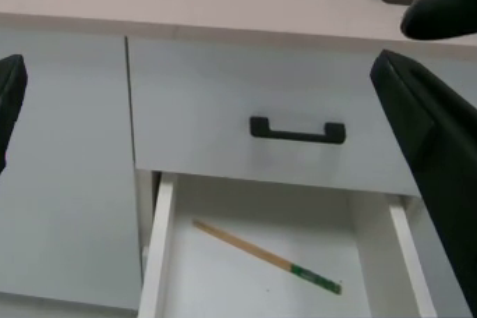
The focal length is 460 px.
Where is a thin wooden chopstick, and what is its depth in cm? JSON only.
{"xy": [214, 230], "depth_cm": 70.7}
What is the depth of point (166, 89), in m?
0.486
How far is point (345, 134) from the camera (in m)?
0.490
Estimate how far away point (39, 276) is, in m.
0.791
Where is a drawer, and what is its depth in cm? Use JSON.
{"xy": [336, 230], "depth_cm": 71.1}
